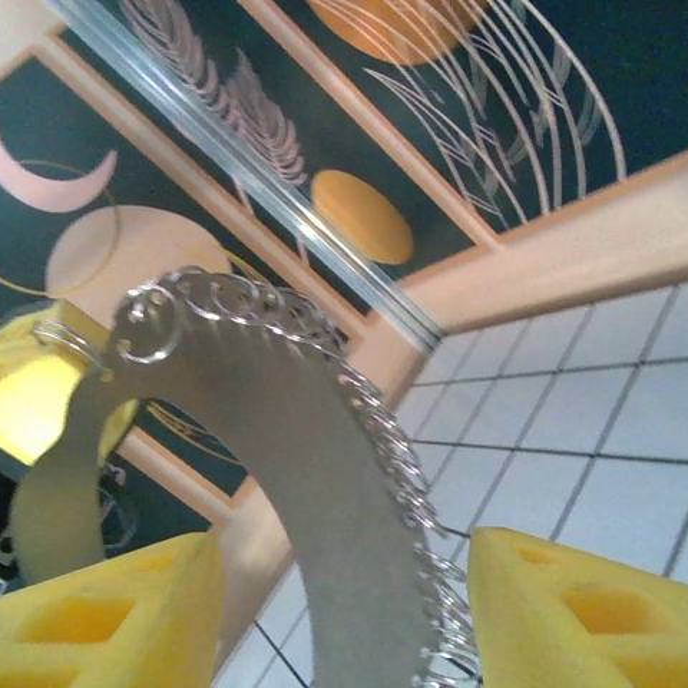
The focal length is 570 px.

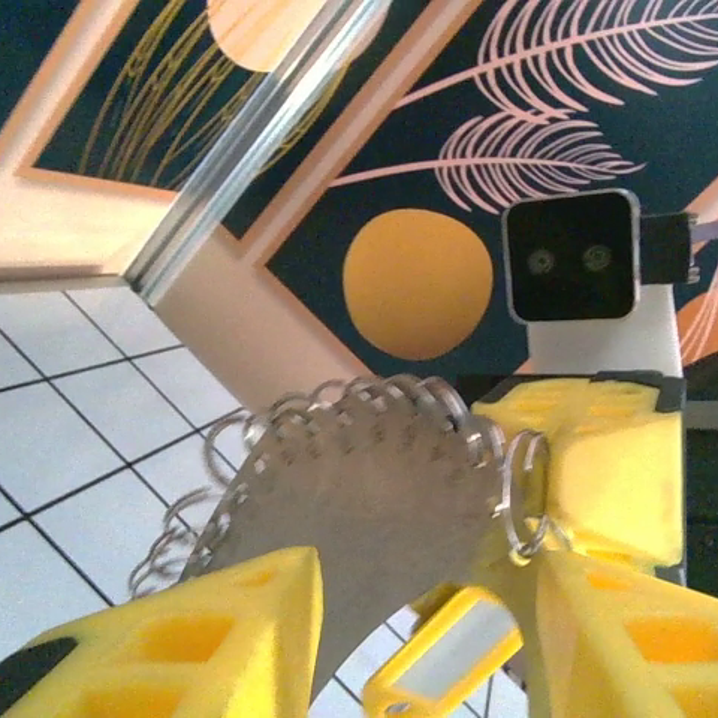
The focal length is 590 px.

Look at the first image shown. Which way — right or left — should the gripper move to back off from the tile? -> left
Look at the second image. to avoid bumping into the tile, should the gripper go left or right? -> right
